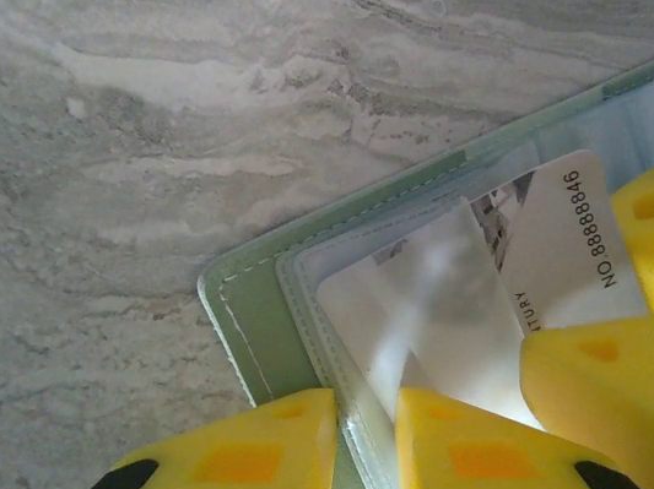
Depth of point <49, 9> from the viewer? Round it. Tell me briefly. It's 7 cm away.
What's the camera's distance to the green cover @ <253, 307>? Round it. Tell me briefly. Roughly 9 cm from the viewpoint.
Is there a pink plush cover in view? No
